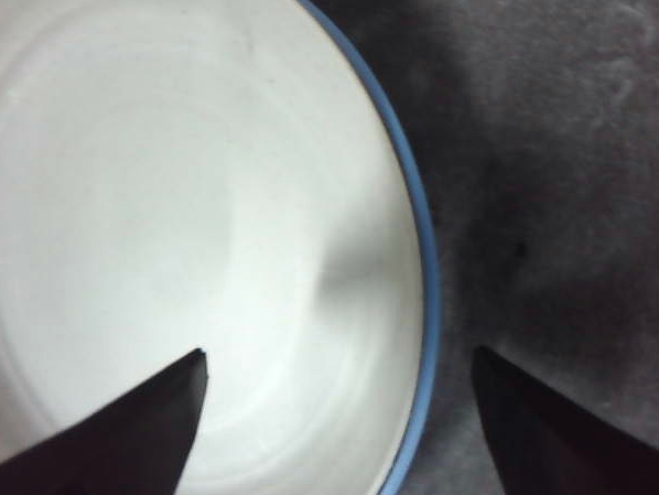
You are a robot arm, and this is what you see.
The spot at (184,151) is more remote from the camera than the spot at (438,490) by 0.024 m.
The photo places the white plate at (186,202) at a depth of 0.170 m.
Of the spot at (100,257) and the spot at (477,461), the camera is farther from the spot at (100,257).
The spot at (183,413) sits 0.108 m from the camera.
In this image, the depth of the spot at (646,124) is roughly 0.113 m.
